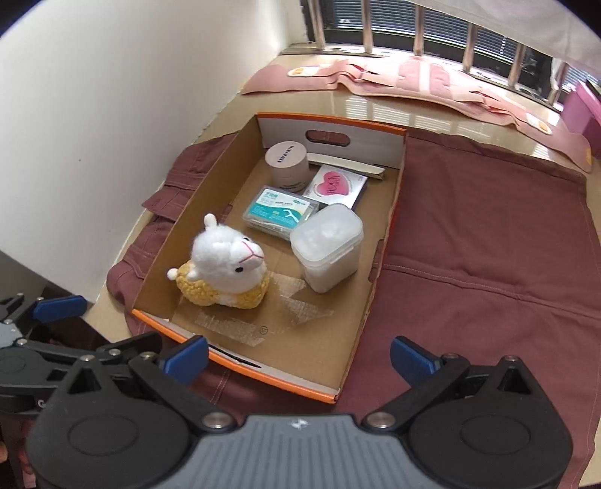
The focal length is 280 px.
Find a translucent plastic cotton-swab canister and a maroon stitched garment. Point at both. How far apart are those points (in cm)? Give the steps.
Translucent plastic cotton-swab canister: at (328, 246), depth ≈ 24.2 cm
Maroon stitched garment: at (488, 263), depth ≈ 28.9 cm
Gap across the image ≈ 20.7 cm
Depth gap = 28.9 - 24.2 = 4.7 cm
Straight-line distance = sqrt(gap across the image^2 + depth gap^2) = sqrt(20.7^2 + 4.7^2) = 21.2 cm
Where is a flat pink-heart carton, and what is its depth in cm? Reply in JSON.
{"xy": [336, 186], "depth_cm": 34.7}
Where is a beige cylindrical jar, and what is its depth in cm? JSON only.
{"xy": [287, 166], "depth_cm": 33.3}
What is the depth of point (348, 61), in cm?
50.1
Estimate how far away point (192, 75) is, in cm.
40.7
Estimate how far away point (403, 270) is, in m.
0.304
